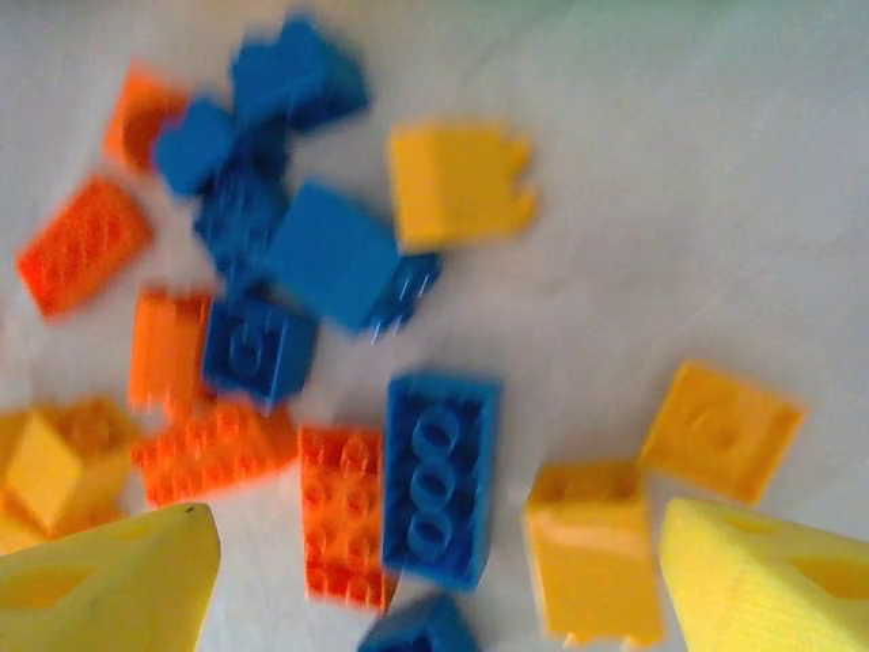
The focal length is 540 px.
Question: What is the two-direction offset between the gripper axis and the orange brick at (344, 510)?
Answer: Move the gripper 30 mm left and 59 mm down.

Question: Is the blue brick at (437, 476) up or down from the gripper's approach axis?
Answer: In gripper coordinates, the vertical direction toward the blue brick at (437, 476) is down.

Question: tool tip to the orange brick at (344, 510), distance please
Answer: Distance is 92 mm.

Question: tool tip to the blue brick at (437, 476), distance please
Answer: Distance is 73 mm.

